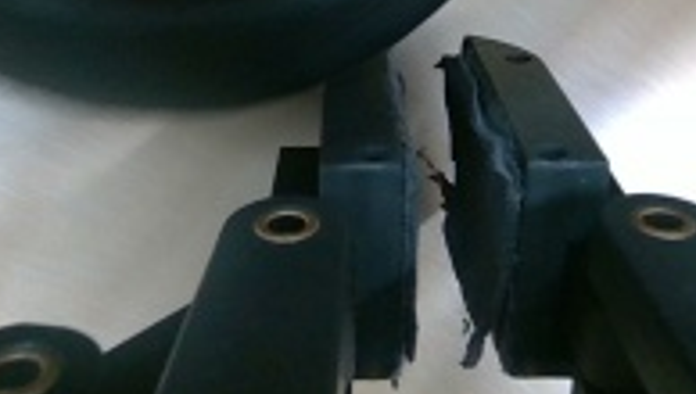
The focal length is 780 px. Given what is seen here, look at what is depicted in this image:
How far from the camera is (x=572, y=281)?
0.081 metres

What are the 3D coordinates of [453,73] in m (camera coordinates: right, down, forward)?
(0.014, -0.016, 0.099)

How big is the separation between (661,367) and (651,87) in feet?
0.226

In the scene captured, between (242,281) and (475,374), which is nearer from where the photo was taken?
(242,281)

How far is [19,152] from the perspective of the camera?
0.115m

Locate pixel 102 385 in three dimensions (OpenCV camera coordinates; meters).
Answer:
(-0.020, 0.015, 0.064)

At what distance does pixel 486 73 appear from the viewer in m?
0.092

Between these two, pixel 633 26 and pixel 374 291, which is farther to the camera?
pixel 633 26

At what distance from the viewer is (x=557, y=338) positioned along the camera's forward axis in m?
0.085

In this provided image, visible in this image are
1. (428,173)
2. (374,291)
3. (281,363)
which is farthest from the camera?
(428,173)

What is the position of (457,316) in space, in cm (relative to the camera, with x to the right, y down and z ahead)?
(1.7, 1.8, 11.9)

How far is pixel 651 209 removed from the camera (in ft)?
0.249

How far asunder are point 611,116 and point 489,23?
2.4cm

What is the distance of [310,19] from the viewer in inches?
2.78

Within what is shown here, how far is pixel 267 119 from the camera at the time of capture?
11.6cm

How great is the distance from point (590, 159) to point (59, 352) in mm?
51

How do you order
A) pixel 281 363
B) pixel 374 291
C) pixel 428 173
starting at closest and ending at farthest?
pixel 281 363, pixel 374 291, pixel 428 173

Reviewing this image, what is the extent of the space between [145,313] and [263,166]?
0.028 metres

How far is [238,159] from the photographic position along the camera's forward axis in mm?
116

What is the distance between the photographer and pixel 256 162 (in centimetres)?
11.7

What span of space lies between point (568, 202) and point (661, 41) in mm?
56

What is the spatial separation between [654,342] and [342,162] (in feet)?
0.107
